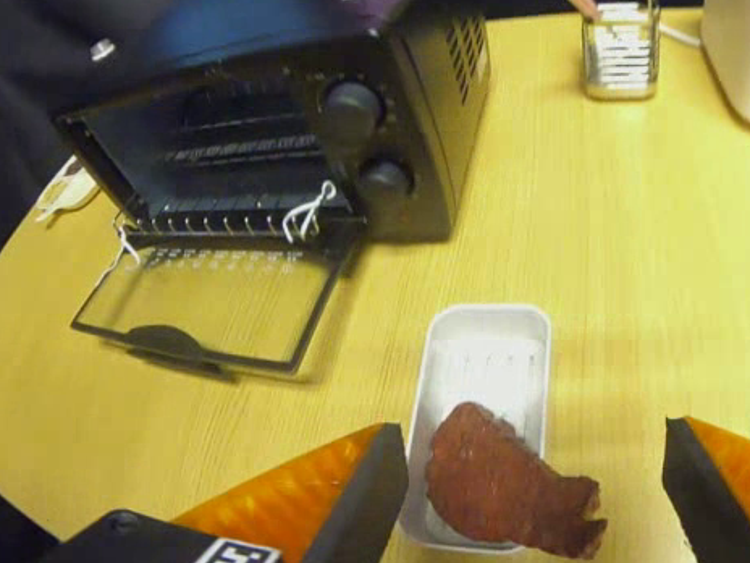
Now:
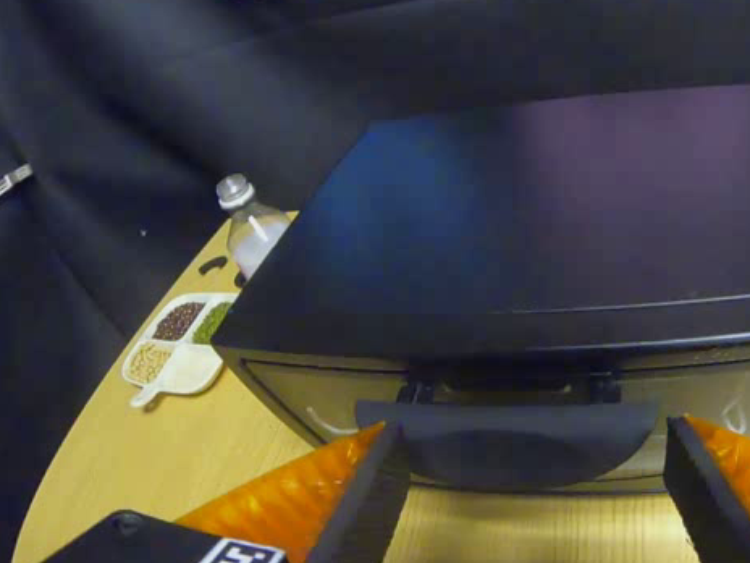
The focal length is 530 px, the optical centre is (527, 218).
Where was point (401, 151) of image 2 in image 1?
[181, 11]
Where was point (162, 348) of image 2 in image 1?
[64, 181]
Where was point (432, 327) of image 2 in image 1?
[129, 79]
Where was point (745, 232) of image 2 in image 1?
[279, 18]
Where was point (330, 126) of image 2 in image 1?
hidden
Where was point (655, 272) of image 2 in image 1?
[221, 41]
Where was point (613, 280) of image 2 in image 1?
[203, 48]
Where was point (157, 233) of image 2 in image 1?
hidden
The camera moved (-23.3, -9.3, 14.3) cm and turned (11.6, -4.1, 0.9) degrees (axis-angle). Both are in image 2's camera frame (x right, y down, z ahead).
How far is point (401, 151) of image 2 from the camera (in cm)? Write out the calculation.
Match in image 1: (181, 11)
Lens distortion: too large to triangulate
Depth ≈ 31.3 cm
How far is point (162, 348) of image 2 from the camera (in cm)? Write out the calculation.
Match in image 1: (64, 181)
Lens distortion: too large to triangulate
Depth ≈ 45.0 cm
